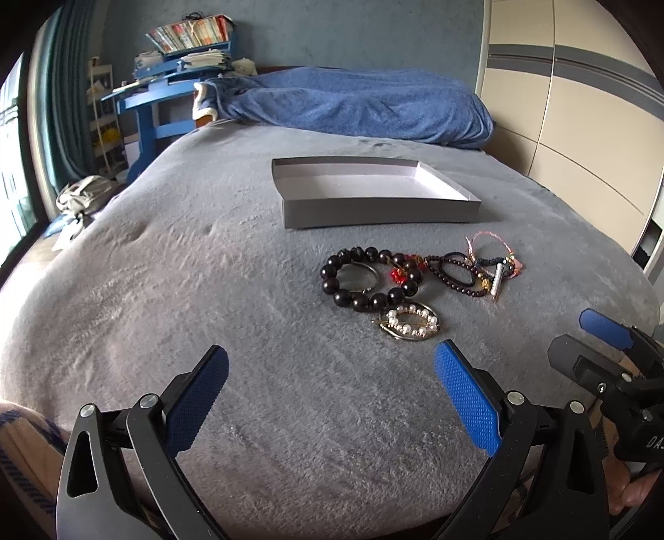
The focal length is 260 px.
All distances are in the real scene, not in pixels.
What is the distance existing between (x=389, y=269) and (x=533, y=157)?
168.5 centimetres

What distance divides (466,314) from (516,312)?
65 millimetres

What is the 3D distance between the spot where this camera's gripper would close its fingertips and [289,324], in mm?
59

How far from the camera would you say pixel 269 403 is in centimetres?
13.1

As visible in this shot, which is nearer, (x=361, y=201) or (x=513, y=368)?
(x=513, y=368)

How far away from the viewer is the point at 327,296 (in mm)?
207

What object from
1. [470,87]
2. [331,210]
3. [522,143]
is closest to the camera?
[331,210]

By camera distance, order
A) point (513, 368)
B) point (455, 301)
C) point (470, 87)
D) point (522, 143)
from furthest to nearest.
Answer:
point (470, 87) > point (522, 143) > point (455, 301) > point (513, 368)

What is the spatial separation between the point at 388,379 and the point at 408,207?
8.59 inches

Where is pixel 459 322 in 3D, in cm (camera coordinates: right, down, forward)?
(10.5, 3.9, 19.1)

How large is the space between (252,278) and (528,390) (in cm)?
24.8

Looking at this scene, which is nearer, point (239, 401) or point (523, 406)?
point (523, 406)

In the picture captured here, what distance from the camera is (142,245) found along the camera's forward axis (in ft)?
0.78

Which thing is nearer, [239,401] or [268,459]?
[268,459]

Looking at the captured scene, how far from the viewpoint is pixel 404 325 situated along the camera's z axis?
182 mm

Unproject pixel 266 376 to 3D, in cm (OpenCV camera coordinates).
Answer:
(-4.1, 6.3, 14.6)

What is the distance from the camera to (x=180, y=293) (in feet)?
0.63

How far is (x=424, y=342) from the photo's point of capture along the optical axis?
17.4 centimetres

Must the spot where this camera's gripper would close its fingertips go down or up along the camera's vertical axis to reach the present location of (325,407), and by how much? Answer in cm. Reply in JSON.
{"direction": "down", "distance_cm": 4.1}

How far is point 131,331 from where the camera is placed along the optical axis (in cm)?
15.3

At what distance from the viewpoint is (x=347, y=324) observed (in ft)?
0.61

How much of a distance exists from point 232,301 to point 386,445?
0.15 m

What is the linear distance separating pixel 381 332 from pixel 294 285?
82 millimetres

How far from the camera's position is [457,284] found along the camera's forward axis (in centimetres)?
22.8

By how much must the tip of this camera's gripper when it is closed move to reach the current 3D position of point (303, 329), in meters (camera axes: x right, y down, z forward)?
(-0.020, 0.004, 0.048)

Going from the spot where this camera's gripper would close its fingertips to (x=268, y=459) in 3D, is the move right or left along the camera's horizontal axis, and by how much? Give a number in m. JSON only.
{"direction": "left", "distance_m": 0.033}

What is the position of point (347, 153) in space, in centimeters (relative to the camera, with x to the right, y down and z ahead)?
(3.9, -30.4, 59.1)
